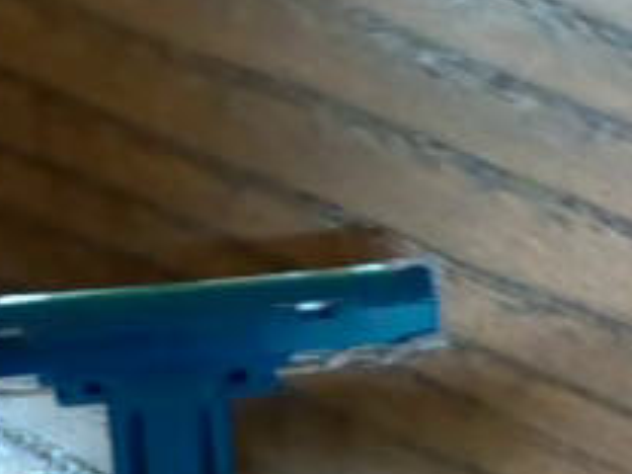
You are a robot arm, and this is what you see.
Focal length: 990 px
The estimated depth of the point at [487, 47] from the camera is 7.9 cm.
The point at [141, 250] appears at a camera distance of 7.9 cm.
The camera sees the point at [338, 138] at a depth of 7.9 cm.
